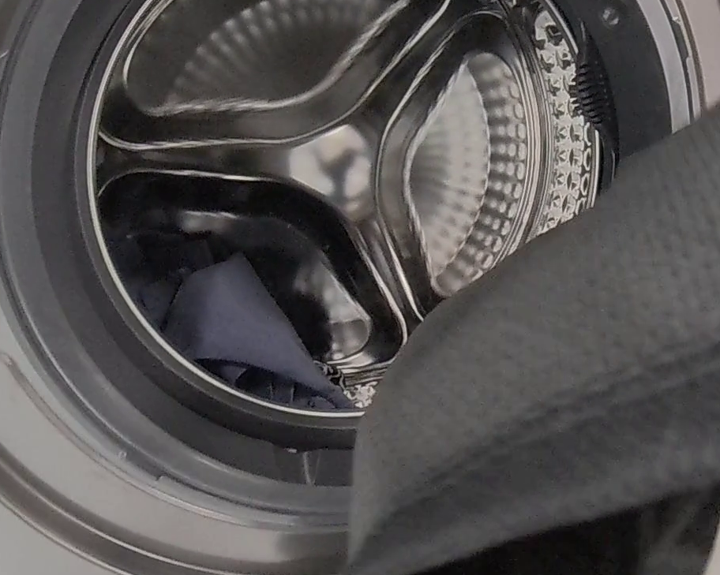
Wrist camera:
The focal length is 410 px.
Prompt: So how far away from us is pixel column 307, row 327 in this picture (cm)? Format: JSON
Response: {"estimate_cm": 49.4}

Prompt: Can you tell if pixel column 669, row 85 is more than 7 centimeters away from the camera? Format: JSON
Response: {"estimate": true}

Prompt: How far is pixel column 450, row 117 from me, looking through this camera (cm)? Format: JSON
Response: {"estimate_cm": 43.1}

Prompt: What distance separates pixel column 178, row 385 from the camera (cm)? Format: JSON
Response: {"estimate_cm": 22.3}

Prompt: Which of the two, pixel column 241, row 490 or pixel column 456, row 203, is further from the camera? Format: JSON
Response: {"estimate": "pixel column 456, row 203"}

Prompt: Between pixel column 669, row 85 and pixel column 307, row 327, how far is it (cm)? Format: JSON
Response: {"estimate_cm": 42.5}

